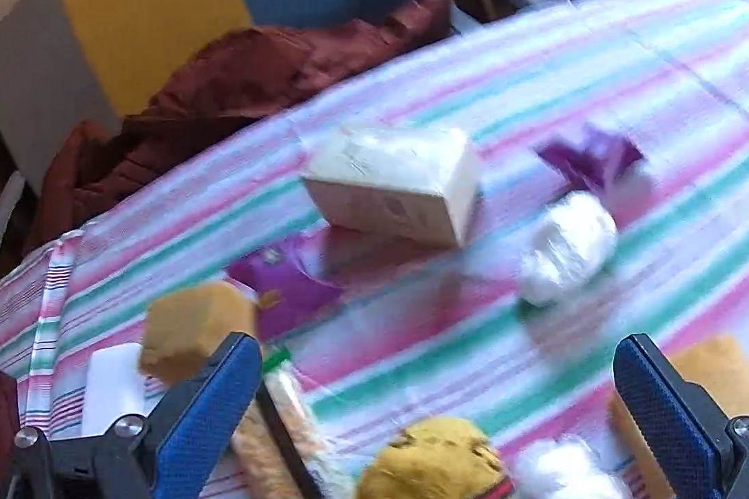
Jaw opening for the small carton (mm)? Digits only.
66
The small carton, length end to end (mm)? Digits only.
104
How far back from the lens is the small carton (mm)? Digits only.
230
